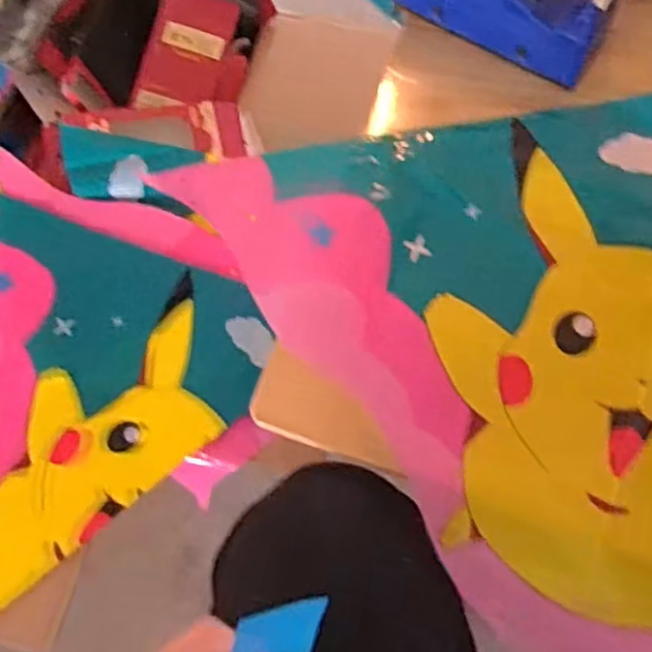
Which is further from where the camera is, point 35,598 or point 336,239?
point 35,598

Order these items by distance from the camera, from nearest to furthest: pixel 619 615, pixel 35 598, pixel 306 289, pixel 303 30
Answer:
pixel 619 615, pixel 306 289, pixel 35 598, pixel 303 30

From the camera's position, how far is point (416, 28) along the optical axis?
677mm

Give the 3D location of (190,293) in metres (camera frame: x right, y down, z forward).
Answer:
(-0.162, -0.044, 0.858)

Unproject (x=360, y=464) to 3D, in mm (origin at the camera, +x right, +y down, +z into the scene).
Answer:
(29, 109, 591)

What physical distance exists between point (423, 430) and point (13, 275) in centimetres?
53.8

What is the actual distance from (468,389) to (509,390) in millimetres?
32

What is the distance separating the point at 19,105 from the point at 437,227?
57.0 cm

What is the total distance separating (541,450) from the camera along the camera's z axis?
558 millimetres

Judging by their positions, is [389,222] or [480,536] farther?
[389,222]

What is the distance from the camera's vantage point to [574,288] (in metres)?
0.591

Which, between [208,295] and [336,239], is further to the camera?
[208,295]

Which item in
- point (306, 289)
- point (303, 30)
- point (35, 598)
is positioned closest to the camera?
point (306, 289)

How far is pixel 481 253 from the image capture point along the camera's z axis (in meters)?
0.611

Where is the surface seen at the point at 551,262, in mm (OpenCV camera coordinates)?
(196, -57, 601)

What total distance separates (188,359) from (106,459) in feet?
0.451

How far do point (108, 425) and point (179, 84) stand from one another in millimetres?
445

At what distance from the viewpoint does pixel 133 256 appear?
849 mm

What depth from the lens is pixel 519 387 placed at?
572 mm

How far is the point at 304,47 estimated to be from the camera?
0.984 metres

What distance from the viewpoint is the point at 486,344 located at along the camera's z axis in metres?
0.585

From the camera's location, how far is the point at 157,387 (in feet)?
2.745

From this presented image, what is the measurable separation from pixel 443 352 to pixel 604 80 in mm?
357
